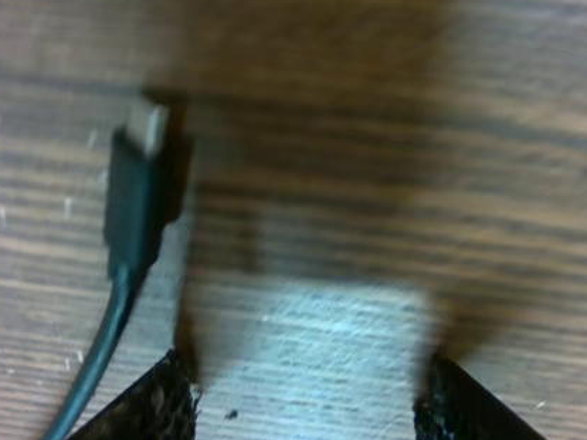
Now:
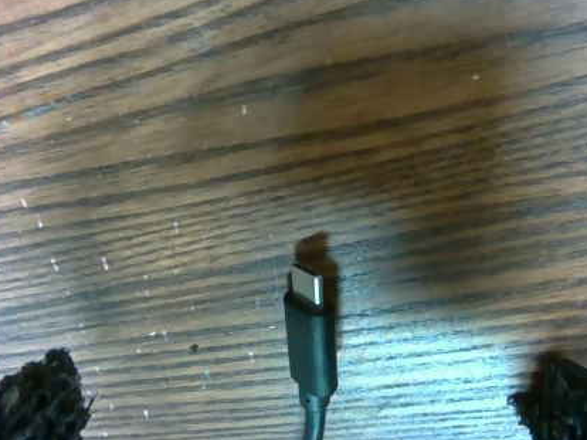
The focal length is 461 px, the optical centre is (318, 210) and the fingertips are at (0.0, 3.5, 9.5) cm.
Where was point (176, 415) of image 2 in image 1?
out of view
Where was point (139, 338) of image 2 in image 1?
out of view
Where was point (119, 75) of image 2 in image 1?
out of view
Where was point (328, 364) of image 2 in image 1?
[146, 226]
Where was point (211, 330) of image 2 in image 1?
[20, 157]
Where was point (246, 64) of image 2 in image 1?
out of view
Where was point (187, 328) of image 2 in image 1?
out of view
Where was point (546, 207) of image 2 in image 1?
[468, 122]
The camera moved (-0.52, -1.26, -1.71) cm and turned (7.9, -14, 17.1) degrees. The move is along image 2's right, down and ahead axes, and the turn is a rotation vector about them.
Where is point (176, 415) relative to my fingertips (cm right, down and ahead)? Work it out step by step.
Match in image 1: out of view, so can't triangulate
Estimated depth ≈ 11.5 cm
Right of the camera = (x - centre x) * depth / focal length = (176 - 318) * 11.5 / 461 = -3.5 cm
Down from the camera = (y - centre y) * depth / focal length = (415 - 210) * 11.5 / 461 = 5.1 cm
Offset = (right, down, depth) - fingertips = (-3.5, 5.1, 11.5) - (0.0, 3.5, 9.5) = (-3.5, 1.6, 2.0) cm
Would closing now pinch that exact spot? no
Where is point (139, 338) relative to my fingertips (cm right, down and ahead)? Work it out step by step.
Match in image 1: out of view, so can't triangulate
Estimated depth ≈ 10.8 cm
Right of the camera = (x - centre x) * depth / focal length = (139 - 318) * 10.8 / 461 = -4.2 cm
Down from the camera = (y - centre y) * depth / focal length = (338 - 210) * 10.8 / 461 = 3.0 cm
Offset = (right, down, depth) - fingertips = (-4.2, 3.0, 10.8) - (0.0, 3.5, 9.5) = (-4.2, -0.5, 1.3) cm
Would closing now pinch that exact spot? maybe
